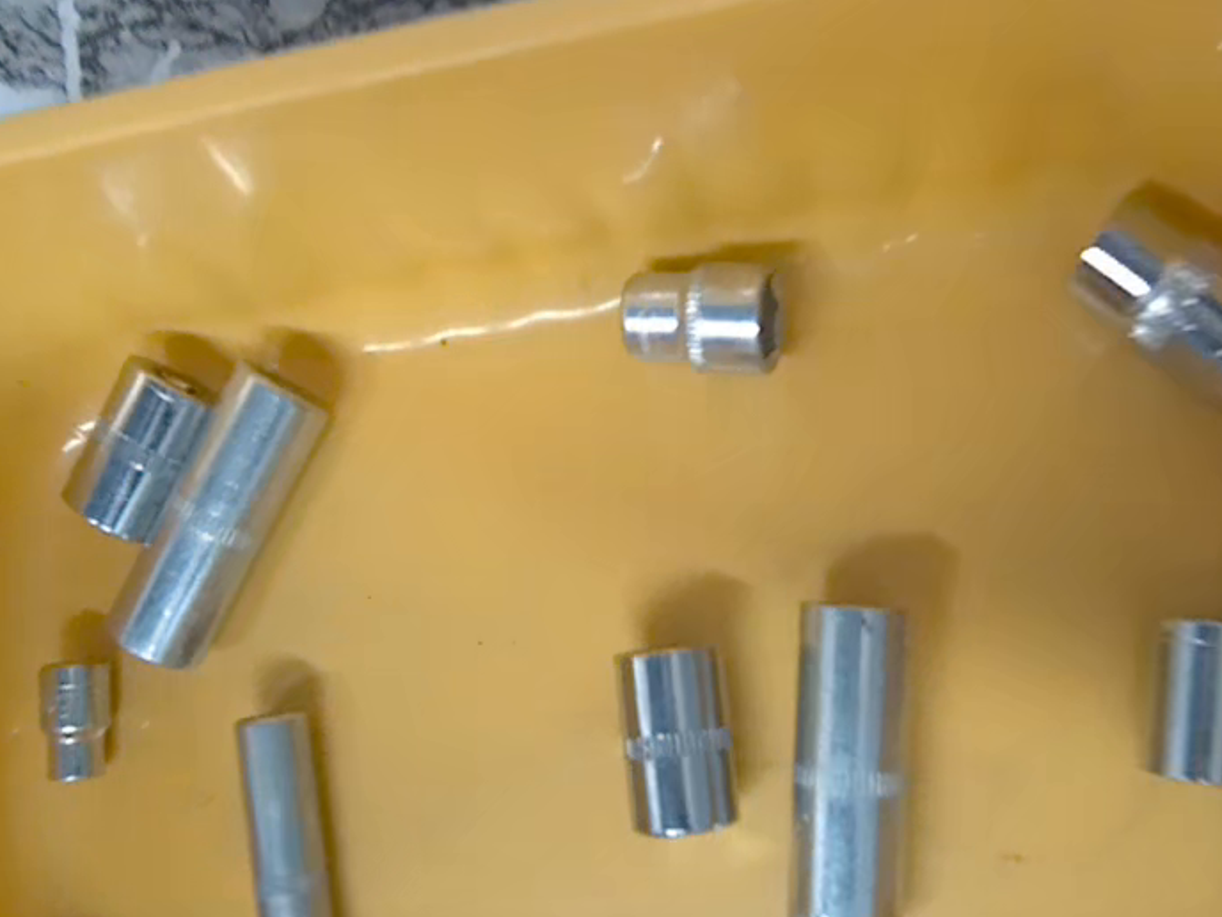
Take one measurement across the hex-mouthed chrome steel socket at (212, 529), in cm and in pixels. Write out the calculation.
Actual span: about 4.8 cm
Edges: (144, 664), (286, 387)
Span in pixels = sqrt((286 - 144)^2 + (664 - 387)^2) = 311 px
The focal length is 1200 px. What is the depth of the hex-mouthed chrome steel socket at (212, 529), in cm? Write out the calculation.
Distance = focal length * actual span / span in pixels = 1200 * 4.8 / 311 = 18.5 cm
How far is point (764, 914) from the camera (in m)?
0.189
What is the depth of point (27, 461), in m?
0.210
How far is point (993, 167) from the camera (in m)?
0.168
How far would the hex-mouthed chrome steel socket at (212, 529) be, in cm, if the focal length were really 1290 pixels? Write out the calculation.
Distance = focal length * actual span / span in pixels = 1290 * 4.8 / 311 = 19.9 cm
